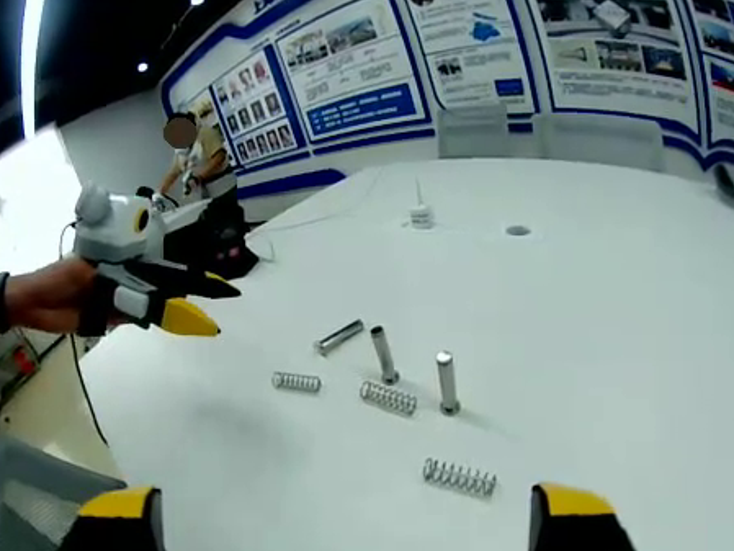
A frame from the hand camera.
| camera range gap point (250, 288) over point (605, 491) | 0.41m |
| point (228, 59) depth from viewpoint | 2.80m |
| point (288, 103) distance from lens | 2.76m |
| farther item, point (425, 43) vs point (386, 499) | point (425, 43) |
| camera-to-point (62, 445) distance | 1.33m |
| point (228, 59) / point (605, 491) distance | 3.87m |
